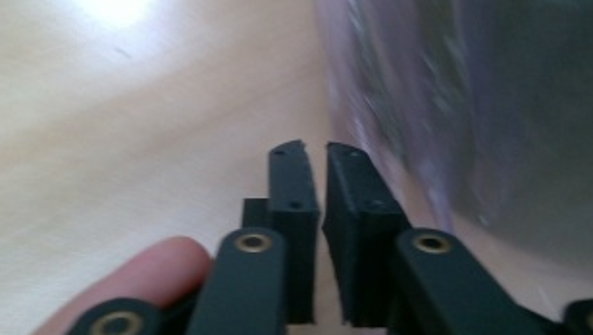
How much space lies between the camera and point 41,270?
11.1 cm

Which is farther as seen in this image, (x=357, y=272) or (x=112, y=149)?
(x=112, y=149)

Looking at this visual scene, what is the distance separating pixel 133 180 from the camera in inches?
5.06

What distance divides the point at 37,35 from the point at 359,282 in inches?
5.91

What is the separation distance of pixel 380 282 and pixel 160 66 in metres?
0.115

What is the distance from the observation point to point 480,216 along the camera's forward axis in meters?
0.158

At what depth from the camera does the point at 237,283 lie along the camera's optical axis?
6.2 centimetres

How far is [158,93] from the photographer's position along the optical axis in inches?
5.77

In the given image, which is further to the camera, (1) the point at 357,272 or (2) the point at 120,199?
(2) the point at 120,199

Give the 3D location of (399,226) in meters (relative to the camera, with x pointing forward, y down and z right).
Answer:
(0.079, 0.011, 0.019)

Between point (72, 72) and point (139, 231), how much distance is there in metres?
0.069

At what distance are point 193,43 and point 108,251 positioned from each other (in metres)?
0.087

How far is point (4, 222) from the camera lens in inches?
4.56

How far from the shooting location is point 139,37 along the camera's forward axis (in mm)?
159

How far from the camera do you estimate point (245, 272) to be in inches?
2.54

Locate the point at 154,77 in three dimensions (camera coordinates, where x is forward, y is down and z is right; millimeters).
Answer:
(150, -33, -52)

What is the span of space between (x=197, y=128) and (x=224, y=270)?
0.085m

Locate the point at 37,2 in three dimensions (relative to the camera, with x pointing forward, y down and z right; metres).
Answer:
(0.161, -0.067, -0.105)

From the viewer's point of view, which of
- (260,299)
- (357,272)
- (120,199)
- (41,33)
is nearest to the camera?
(260,299)

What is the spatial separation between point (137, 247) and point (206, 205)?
2.3 centimetres

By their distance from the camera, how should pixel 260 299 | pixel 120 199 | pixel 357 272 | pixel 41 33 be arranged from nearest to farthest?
pixel 260 299
pixel 357 272
pixel 120 199
pixel 41 33

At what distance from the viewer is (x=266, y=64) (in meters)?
0.162

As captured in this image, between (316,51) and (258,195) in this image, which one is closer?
(258,195)
